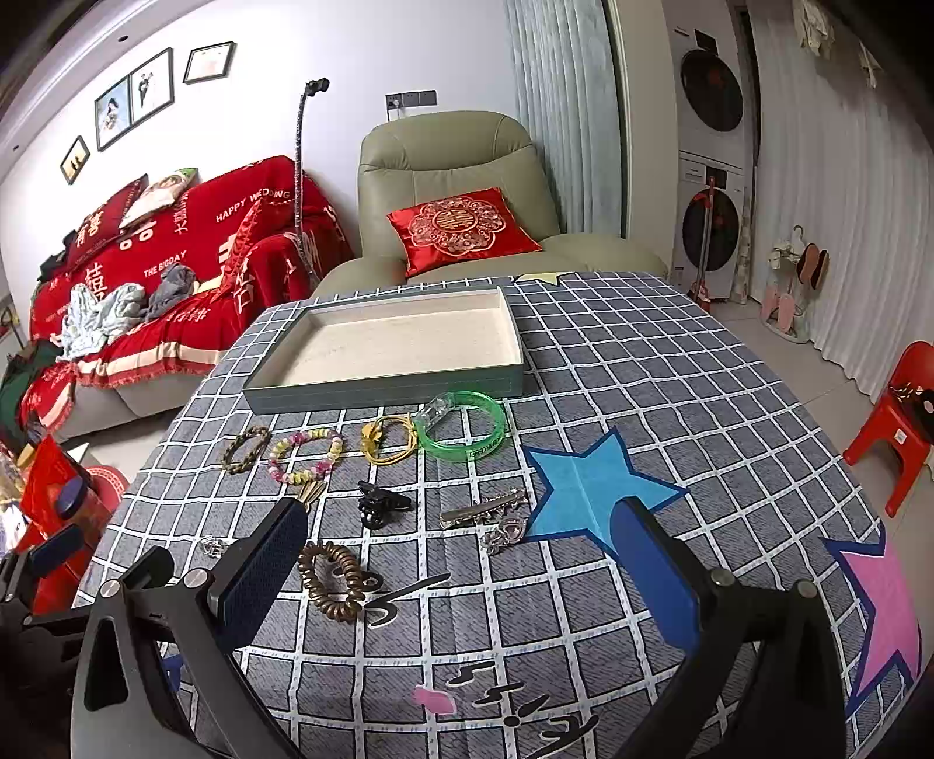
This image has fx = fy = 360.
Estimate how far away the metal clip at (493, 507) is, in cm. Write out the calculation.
Actual size ≈ 6.3 cm
Edges: (440, 525), (527, 496)
Size in pixels = √((527 - 440)² + (525 - 496)²) = 92 px
Distance = focal length × actual size / size in pixels = 360 × 6.3 / 92 = 24.7 cm
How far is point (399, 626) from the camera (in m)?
0.18
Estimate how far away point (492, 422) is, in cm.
31.0
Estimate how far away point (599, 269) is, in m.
0.85
